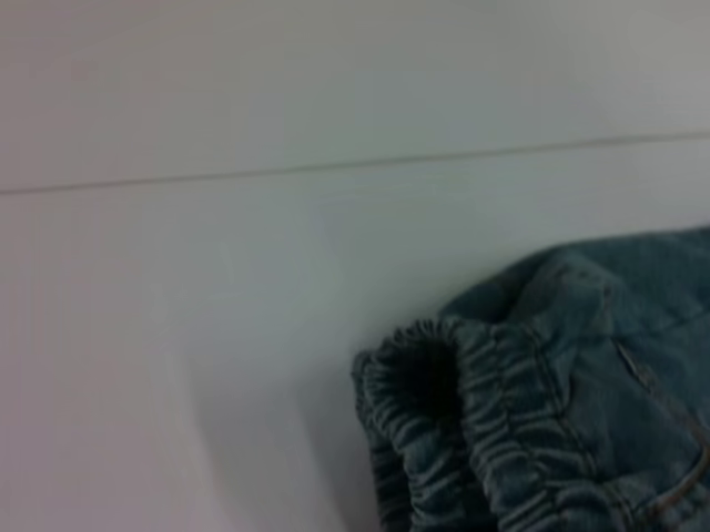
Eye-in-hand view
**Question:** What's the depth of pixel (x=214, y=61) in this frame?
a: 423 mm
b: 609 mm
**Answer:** a

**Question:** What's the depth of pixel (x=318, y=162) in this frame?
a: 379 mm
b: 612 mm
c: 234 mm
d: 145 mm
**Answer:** a

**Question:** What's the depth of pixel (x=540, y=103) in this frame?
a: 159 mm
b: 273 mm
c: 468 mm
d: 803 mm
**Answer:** c

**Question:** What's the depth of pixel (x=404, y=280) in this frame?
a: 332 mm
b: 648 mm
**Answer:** a

